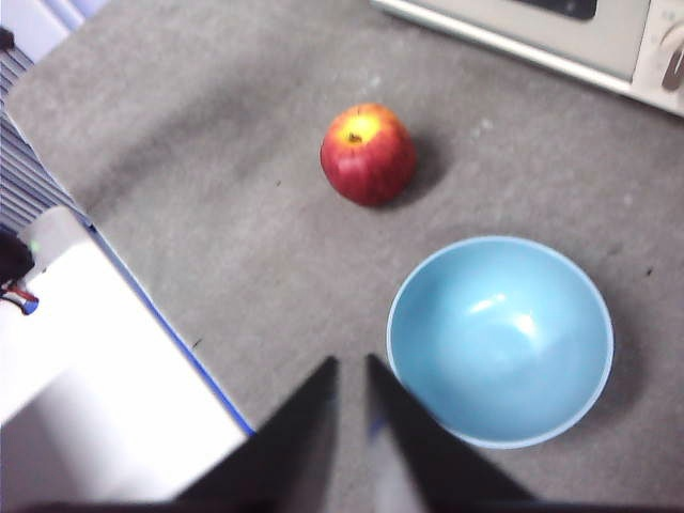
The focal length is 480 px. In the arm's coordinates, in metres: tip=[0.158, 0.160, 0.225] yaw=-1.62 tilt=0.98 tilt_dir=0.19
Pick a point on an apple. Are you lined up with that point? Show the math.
Apple: pixel (367, 149)
Where the gripper would land if lowered straight down: (463, 482)
Offset right in the image ≈ -0.035 m
Offset up in the image ≈ 0.213 m
Image right, in the arm's axes = (cos(yaw), sin(yaw)) = (cos(-1.62), sin(-1.62)) = (-0.049, -0.999)
Image up, in the arm's axes = (-sin(yaw), cos(yaw)) = (0.999, -0.049)
Move = offset right × image right + offset up × image up = -0.035 × (-0.049, -0.999) + 0.213 × (0.999, -0.049) = (0.215, 0.025) m
Target = tip + move = (0.158, 0.160) + (0.215, 0.025) = (0.373, 0.185) m
Distance to move = √(0.215² + 0.025²) = 0.216 m
Lined up (within 0.02 m)? 0.216 ≥ 0.02, so no
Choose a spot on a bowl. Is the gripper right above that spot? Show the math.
Bowl: pixel (499, 330)
Where the gripper would land if lowered straight down: (463, 482)
Offset right in the image ≈ 0.035 m
Offset up in the image ≈ 0.090 m
Image right, in the arm's axes = (cos(yaw), sin(yaw)) = (cos(-1.62), sin(-1.62)) = (-0.049, -0.999)
Image up, in the arm's axes = (-sin(yaw), cos(yaw)) = (0.999, -0.049)
Move = offset right × image right + offset up × image up = 0.035 × (-0.049, -0.999) + 0.090 × (0.999, -0.049) = (0.088, -0.039) m
Target = tip + move = (0.158, 0.160) + (0.088, -0.039) = (0.246, 0.121) m
Distance to move = √(0.088² + (-0.039)²) = 0.096 m
Lined up (within 0.02 m)? 0.096 ≥ 0.02, so no
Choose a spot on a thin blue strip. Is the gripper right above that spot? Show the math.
Thin blue strip: pixel (108, 250)
Where the gripper would land if lowered straight down: (463, 482)
Offset right in the image ≈ -0.320 m
Offset up in the image ≈ 0.217 m
Image right, in the arm's axes = (cos(yaw), sin(yaw)) = (cos(-1.62), sin(-1.62)) = (-0.049, -0.999)
Image up, in the arm's axes = (-sin(yaw), cos(yaw)) = (0.999, -0.049)
Move = offset right × image right + offset up × image up = -0.320 × (-0.049, -0.999) + 0.217 × (0.999, -0.049) = (0.232, 0.309) m
Target = tip + move = (0.158, 0.160) + (0.232, 0.309) = (0.390, 0.469) m
Distance to move = √(0.232² + 0.309²) = 0.386 m
Lined up (within 0.02 m)? 0.386 ≥ 0.02, so no
